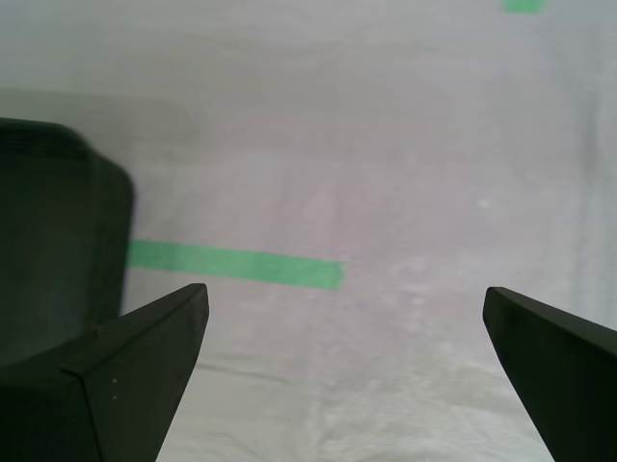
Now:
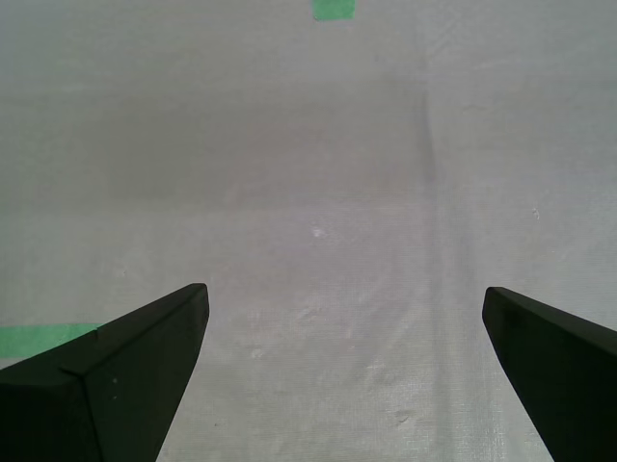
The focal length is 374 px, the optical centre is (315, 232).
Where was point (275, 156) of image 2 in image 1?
[455, 130]
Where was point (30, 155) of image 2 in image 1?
[235, 95]
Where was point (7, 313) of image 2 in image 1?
[203, 234]
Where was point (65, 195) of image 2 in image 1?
[263, 137]
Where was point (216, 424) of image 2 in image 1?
[377, 357]
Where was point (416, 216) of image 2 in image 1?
[572, 202]
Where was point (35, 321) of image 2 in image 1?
[227, 246]
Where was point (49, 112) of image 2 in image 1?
[256, 58]
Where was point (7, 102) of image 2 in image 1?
[218, 44]
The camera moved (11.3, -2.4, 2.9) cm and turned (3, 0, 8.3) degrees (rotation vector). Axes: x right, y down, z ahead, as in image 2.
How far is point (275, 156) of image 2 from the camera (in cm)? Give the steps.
Same point in image 1: (455, 130)
Lens distortion: small
With the camera's turn undone = (455, 130) rotated by (-3, 0, -8.3) degrees = (438, 132)
Disparity in x = 438 − 275 = 163 px
Pixels from centre = 438 − 315 = 123 px
Depth = (focal length × move right − pixels from centre × move ahead) / disparity = (374 × 11.3 − 123 × 2.9) / 163 = (4226.2 − 356.7) / 163 = 3869.5 / 163 = 23.7 cm
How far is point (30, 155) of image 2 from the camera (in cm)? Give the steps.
Same point in image 1: (235, 95)
Lens distortion: small
With the camera's turn undone = (235, 95) rotated by (-3, 0, -8.3) degrees = (219, 129)
Disparity in x = 219 − 30 = 189 px
Pixels from centre = 219 − 315 = -96 px
Depth = (focal length × move right − pixels from centre × move ahead) / disparity = (374 × 11.3 − (-96) × 2.9) / 189 = (4226.2 − (-278.4)) / 189 = 4504.6 / 189 = 23.8 cm
